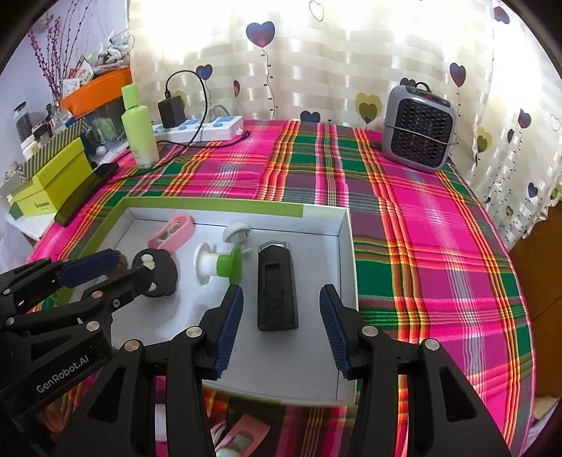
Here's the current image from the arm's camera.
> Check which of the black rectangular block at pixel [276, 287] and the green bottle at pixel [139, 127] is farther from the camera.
green bottle
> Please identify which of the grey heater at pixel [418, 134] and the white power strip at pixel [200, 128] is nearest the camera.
grey heater
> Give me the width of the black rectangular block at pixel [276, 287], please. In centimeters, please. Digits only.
2.5
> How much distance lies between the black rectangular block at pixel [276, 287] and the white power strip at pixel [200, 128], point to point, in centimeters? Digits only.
34.8
